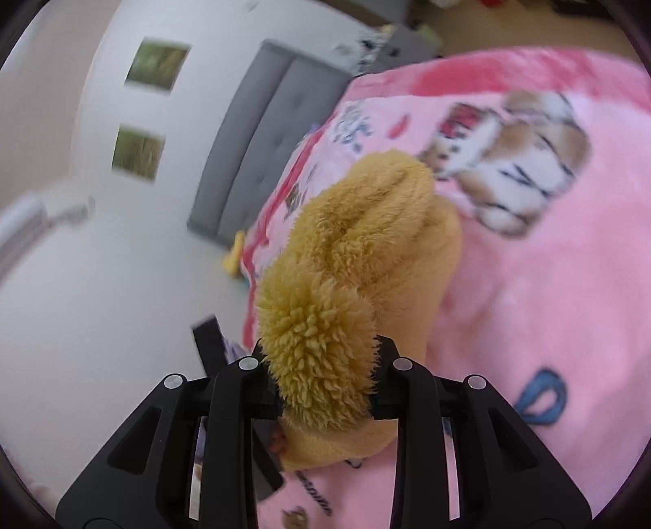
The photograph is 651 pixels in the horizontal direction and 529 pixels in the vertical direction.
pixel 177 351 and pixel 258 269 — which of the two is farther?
pixel 258 269

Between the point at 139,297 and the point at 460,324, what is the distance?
1435 millimetres

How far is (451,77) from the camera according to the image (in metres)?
0.344

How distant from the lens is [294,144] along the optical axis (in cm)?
146.0

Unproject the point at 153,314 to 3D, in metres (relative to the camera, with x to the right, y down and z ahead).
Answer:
(-0.882, 0.297, 1.062)

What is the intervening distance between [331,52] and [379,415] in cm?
191.4

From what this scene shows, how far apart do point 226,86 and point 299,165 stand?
89.0 centimetres

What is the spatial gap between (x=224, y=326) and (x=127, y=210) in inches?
47.87

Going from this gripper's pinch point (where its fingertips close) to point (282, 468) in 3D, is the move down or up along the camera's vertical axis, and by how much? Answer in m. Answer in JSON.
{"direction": "down", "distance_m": 0.194}

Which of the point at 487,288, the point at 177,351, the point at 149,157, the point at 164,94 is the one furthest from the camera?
the point at 149,157

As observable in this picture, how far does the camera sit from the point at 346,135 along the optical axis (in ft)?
2.577

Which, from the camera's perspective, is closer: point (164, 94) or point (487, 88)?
point (487, 88)

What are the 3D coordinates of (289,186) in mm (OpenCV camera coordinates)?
(-179, -379, 1293)

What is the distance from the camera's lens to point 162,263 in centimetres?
137.0

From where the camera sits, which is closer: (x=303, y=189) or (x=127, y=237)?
(x=303, y=189)

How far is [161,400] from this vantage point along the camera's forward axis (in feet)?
0.180

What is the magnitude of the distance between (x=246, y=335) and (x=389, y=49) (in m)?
1.693

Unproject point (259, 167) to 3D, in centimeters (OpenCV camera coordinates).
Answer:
(-42.3, -59.4, 155.6)

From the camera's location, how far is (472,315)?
0.656 feet

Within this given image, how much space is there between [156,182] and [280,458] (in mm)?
2061

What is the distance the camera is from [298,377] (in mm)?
70

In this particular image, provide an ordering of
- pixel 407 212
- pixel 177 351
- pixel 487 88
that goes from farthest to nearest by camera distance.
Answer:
pixel 177 351
pixel 487 88
pixel 407 212

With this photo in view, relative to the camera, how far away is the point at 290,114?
1382 millimetres

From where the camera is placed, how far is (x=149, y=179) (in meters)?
1.572

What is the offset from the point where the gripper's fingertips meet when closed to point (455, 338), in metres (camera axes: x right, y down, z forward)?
(0.126, 0.041, 0.079)

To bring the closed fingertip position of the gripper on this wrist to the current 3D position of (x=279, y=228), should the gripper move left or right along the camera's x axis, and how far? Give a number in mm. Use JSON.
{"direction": "left", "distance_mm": 224}

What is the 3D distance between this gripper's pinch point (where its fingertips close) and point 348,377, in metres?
0.060
